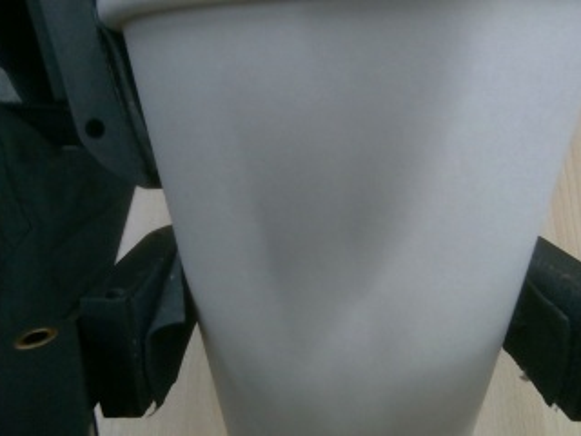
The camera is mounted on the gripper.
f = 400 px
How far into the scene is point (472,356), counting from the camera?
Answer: 2.8in.
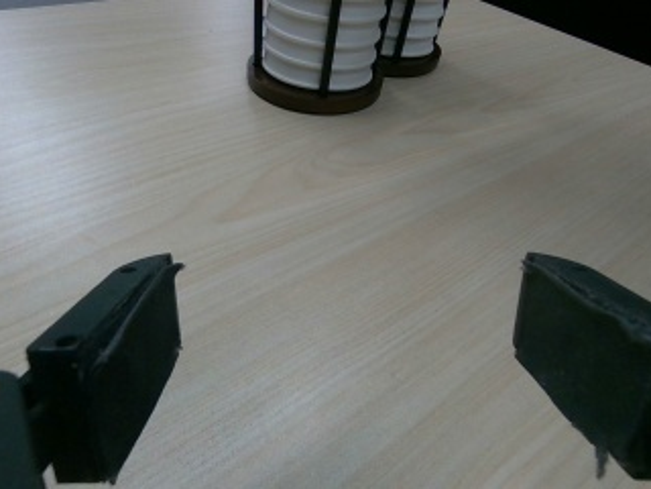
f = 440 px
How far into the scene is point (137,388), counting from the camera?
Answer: 3.0in.
